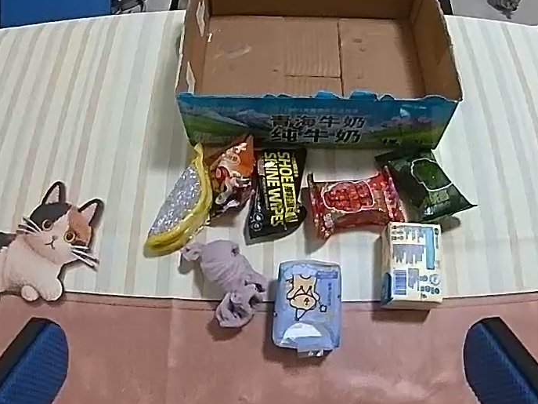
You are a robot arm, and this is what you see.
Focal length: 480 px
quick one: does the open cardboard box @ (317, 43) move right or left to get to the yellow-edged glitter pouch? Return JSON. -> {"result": "left"}
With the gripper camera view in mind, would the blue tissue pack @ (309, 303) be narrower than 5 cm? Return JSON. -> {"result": false}
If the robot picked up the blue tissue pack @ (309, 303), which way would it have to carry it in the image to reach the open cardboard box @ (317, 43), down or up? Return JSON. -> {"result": "up"}
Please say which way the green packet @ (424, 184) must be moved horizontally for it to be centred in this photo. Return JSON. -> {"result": "left"}
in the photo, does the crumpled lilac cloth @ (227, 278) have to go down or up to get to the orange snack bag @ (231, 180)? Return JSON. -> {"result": "up"}
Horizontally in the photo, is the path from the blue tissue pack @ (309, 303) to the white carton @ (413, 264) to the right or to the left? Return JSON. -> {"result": "right"}
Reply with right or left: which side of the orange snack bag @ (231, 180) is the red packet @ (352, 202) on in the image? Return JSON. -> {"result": "right"}
